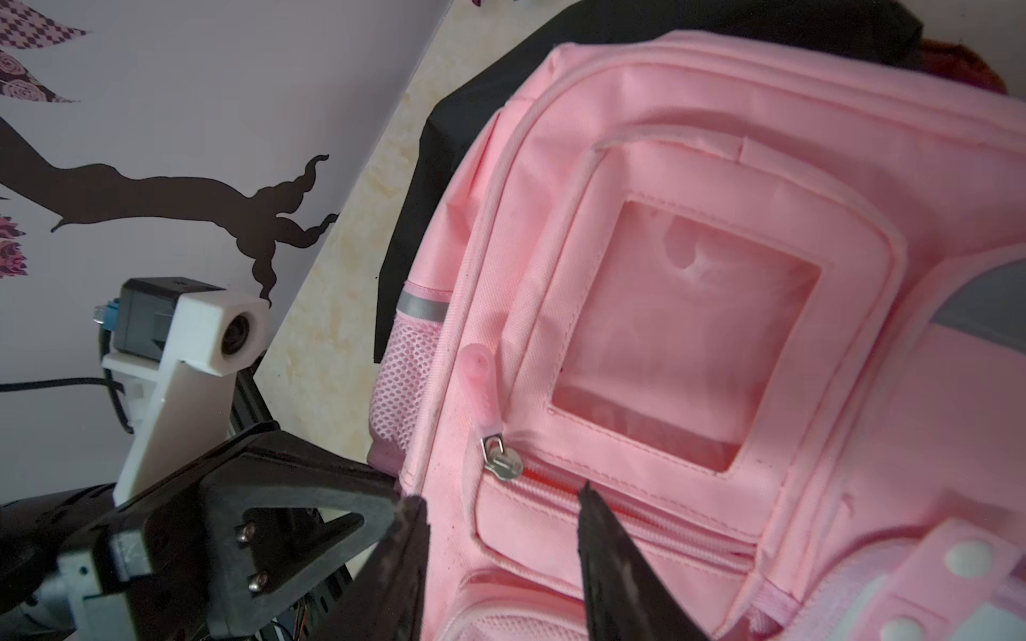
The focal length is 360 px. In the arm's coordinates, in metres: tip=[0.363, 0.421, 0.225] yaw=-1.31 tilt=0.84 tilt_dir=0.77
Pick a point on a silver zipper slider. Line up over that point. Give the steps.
Silver zipper slider: at (504, 463)
Spot straight below the gripper: (585, 480)
Offset right in the image ≈ -0.027 m
Offset up in the image ≈ 0.006 m
Image right, in the arm's axes = (cos(yaw), sin(yaw)) = (cos(-1.31), sin(-1.31)) = (0.258, -0.966)
Image up, in the arm's axes = (-sin(yaw), cos(yaw)) = (0.966, 0.258)
Move = offset right × image right + offset up × image up = -0.027 × (0.258, -0.966) + 0.006 × (0.966, 0.258) = (-0.001, 0.028) m
Target = tip + move = (0.363, 0.421) + (-0.001, 0.028) = (0.362, 0.449) m
Distance to move = √((-0.001)² + 0.028²) = 0.028 m
Lined up already (within 0.02 m)? 0.028 ≥ 0.02, so no
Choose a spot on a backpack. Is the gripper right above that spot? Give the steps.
Backpack: at (710, 314)
Spot straight below the gripper: (585, 480)
Offset right in the image ≈ 0.052 m
Offset up in the image ≈ 0.060 m
Image right, in the arm's axes = (cos(yaw), sin(yaw)) = (cos(-1.31), sin(-1.31)) = (0.258, -0.966)
Image up, in the arm's axes = (-sin(yaw), cos(yaw)) = (0.966, 0.258)
Move = offset right × image right + offset up × image up = 0.052 × (0.258, -0.966) + 0.060 × (0.966, 0.258) = (0.071, -0.035) m
Target = tip + move = (0.363, 0.421) + (0.071, -0.035) = (0.434, 0.386) m
Distance to move = √(0.071² + (-0.035)²) = 0.079 m
Lined up (within 0.02 m)? 0.079 ≥ 0.02, so no
